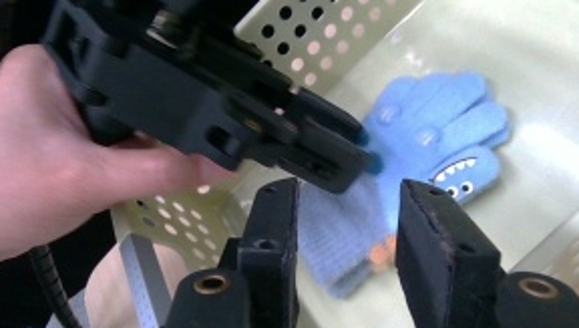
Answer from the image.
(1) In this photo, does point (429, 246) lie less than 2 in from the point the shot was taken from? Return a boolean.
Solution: false
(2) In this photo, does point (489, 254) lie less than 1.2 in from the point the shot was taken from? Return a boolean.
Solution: false
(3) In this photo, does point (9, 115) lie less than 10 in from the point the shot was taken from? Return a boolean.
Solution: true
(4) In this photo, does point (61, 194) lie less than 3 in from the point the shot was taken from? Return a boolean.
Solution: false
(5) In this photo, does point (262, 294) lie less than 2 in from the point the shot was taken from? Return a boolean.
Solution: false
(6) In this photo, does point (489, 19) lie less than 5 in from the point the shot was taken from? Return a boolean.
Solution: false
